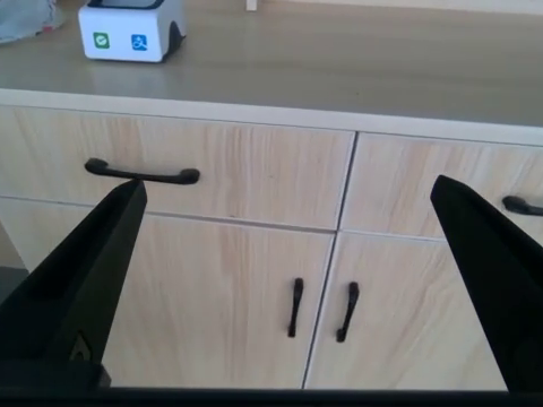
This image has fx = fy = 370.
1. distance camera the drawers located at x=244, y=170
That's 390 millimeters.
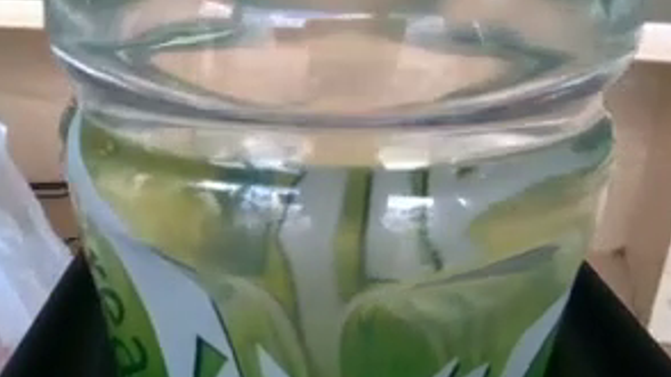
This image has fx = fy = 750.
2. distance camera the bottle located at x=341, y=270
That's 73 millimeters.
